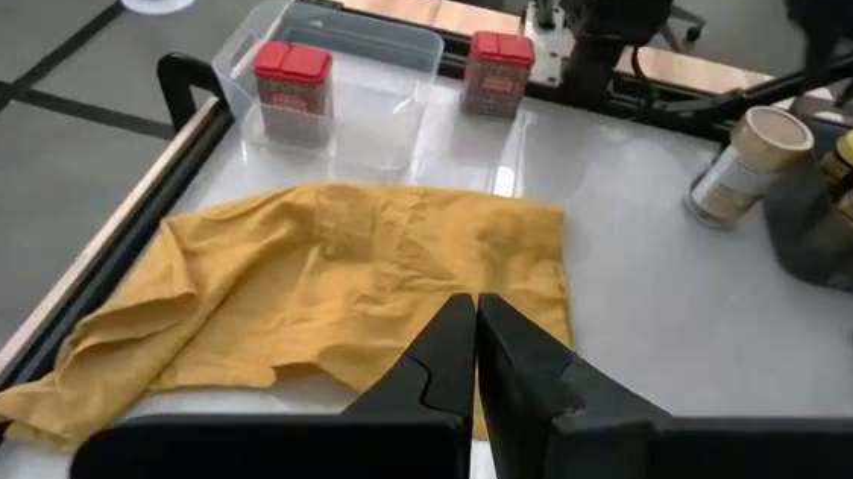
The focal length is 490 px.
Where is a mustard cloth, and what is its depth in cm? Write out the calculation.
Location: (302, 276)
Edge pixels: (65, 342), (562, 241)
Size in pixels = sqrt((562 - 65)**2 + (342 - 241)**2) = 507 px
Real size ~ 38.5 cm
Depth = focal length * real size / size in pixels = 490 * 38.5 / 507 = 37.2 cm
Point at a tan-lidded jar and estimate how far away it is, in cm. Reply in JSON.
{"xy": [771, 140], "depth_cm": 41.9}
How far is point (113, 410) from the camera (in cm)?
31.6
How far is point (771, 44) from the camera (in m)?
2.373
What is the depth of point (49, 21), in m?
1.936
